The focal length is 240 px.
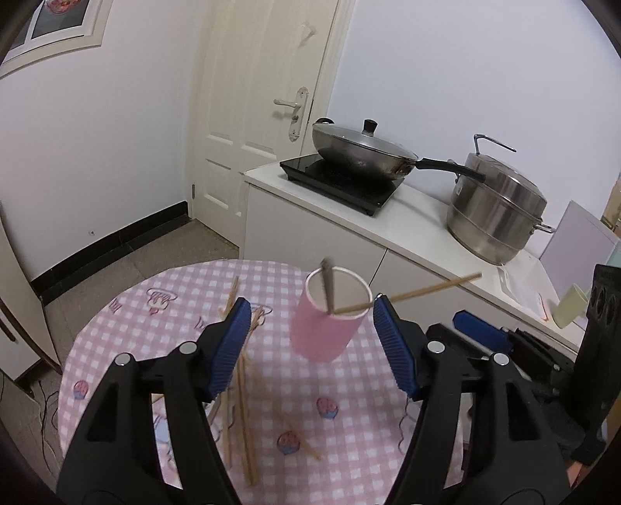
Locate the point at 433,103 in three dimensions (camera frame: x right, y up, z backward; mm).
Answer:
(440, 493, -689)

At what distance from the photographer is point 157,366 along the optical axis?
61 mm

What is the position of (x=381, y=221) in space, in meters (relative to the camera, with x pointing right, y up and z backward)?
(0.160, 0.043, -0.543)

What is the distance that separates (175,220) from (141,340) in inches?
63.15

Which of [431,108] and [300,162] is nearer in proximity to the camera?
[300,162]

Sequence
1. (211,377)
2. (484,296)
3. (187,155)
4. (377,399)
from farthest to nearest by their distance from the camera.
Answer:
(187,155) > (484,296) > (377,399) > (211,377)

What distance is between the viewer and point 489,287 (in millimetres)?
416

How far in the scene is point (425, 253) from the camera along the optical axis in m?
0.47

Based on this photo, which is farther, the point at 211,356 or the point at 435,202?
the point at 435,202

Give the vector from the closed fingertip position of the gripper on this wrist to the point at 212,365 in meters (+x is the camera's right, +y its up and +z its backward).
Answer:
(-0.033, -0.007, 0.063)

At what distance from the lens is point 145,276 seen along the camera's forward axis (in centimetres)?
112.8

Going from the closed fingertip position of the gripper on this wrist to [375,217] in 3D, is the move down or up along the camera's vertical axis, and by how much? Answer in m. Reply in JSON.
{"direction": "up", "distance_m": 0.087}

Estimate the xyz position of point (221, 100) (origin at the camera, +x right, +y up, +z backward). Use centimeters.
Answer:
(-52.4, 79.5, -114.1)

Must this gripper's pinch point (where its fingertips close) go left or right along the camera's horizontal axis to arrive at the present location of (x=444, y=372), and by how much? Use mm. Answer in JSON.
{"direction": "right", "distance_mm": 43}

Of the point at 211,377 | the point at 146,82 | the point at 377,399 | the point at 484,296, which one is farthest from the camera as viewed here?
the point at 146,82

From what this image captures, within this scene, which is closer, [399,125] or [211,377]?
[211,377]

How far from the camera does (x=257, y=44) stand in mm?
889

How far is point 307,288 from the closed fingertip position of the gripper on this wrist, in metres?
0.13

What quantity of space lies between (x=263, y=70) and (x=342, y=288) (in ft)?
3.71

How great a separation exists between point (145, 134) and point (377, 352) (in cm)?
159.0

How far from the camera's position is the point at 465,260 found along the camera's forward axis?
1.612 ft

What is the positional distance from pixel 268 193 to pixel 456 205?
0.49 meters

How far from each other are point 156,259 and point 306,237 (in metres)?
1.17

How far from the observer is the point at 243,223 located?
2.202ft

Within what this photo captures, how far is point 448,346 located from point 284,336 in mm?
283

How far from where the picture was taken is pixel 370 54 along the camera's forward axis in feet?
2.33

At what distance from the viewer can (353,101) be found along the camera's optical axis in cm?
83.3
